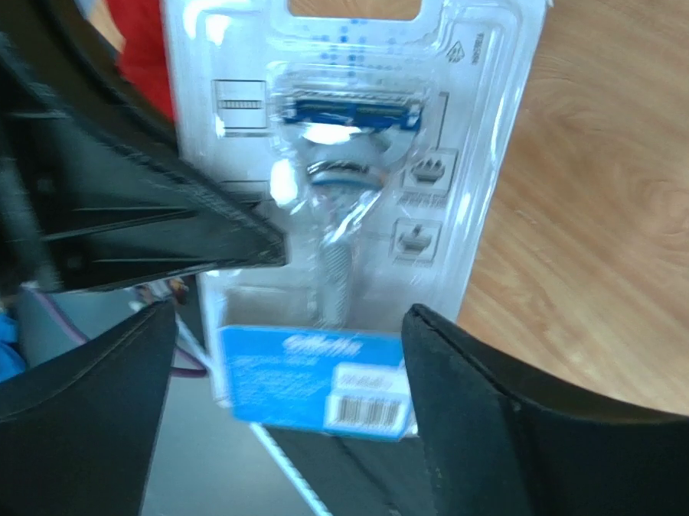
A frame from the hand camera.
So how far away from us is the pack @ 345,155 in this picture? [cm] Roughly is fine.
The depth is 15 cm.
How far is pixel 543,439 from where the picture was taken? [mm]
Maybe 69 mm.
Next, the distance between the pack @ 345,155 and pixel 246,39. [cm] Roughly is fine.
Close to 4 cm.
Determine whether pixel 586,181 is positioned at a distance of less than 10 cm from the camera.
No
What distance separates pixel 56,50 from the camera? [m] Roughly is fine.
0.13 m or so.
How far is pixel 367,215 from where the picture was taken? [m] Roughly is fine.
Close to 0.16 m.
